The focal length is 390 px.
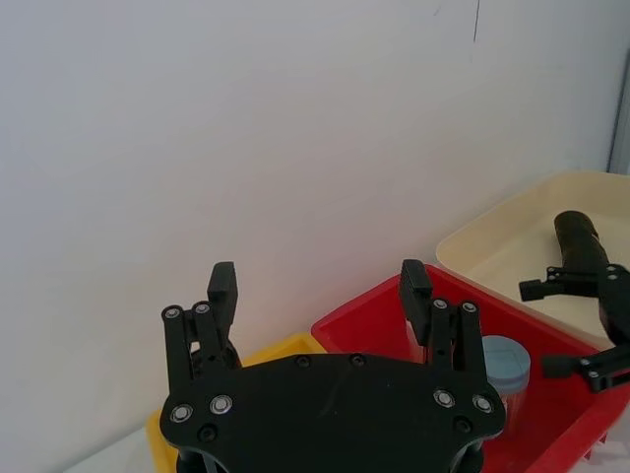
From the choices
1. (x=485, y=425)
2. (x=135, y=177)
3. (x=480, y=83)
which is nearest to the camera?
(x=485, y=425)

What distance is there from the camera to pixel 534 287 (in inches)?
14.29

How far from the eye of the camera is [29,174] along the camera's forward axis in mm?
296

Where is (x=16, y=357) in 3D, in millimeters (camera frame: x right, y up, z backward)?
(-261, -104, -335)

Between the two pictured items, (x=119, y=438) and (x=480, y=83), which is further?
(x=480, y=83)

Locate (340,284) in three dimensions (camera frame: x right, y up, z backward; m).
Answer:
(0.034, -0.060, -0.506)

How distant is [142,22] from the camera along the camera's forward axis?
0.973 feet

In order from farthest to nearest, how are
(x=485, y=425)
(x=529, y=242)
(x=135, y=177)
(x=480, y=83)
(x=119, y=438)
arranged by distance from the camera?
(x=529, y=242)
(x=480, y=83)
(x=119, y=438)
(x=135, y=177)
(x=485, y=425)

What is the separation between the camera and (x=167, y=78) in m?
0.320

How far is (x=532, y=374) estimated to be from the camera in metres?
0.387

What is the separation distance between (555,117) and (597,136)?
0.157 m

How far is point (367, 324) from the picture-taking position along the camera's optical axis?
461 millimetres

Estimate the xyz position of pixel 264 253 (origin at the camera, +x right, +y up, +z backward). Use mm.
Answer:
(-55, -17, -431)

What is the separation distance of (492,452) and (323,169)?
32.2cm

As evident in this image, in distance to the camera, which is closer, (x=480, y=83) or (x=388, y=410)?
(x=388, y=410)

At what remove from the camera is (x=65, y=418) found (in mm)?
380

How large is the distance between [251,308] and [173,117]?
0.223 m

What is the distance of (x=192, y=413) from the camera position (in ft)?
0.338

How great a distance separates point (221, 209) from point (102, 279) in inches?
4.96

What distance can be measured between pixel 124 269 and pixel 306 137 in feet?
0.725

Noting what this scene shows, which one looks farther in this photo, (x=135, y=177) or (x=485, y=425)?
(x=135, y=177)

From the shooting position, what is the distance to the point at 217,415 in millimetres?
102

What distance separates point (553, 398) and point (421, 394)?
0.356 meters
